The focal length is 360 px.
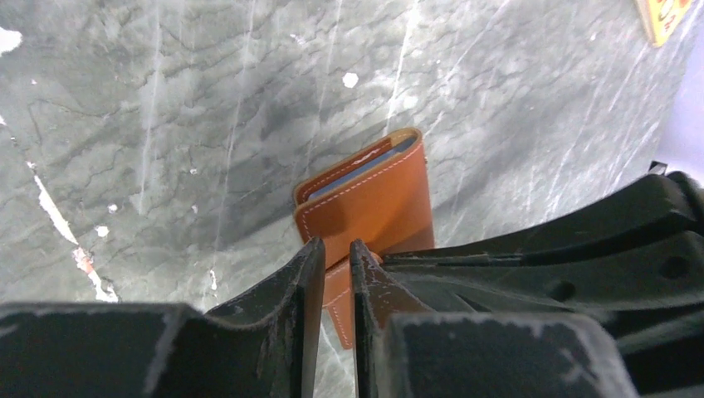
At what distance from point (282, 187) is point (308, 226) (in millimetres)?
21

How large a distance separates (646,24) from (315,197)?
0.347m

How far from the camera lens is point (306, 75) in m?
0.145

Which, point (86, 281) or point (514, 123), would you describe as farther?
point (514, 123)

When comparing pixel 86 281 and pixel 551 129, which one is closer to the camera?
pixel 86 281

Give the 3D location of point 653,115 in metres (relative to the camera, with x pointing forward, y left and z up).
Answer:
(0.411, -0.351, 0.099)

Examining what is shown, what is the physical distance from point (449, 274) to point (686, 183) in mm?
92

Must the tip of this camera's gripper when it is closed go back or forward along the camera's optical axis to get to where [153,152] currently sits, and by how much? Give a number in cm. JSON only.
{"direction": "back", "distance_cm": 2.7}

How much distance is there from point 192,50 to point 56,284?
0.092m

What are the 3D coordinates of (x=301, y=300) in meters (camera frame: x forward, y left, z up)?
(0.089, 0.012, -0.025)

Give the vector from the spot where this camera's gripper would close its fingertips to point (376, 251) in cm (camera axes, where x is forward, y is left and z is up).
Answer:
(2.9, -1.9, -0.8)

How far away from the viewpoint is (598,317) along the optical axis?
0.127m

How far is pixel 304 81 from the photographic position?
0.145 meters

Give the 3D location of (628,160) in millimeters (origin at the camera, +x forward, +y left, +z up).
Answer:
(416, -325, 48)

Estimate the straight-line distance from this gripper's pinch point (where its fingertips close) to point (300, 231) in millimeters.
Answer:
17

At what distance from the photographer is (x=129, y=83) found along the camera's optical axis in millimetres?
111

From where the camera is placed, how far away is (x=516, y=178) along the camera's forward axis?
0.276 m

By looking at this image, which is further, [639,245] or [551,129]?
[551,129]

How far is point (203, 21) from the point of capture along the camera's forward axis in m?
0.117

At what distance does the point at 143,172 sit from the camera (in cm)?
12.3

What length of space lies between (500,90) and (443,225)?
0.305 feet

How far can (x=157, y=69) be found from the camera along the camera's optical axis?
11.4 centimetres

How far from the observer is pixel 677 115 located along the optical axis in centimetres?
46.7

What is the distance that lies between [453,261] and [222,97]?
0.380ft

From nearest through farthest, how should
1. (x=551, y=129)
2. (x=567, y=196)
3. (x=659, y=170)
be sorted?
(x=551, y=129)
(x=567, y=196)
(x=659, y=170)

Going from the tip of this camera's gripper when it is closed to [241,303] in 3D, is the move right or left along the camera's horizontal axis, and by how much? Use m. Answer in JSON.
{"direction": "left", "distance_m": 0.019}

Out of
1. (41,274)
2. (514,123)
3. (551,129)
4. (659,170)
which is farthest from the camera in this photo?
(659,170)
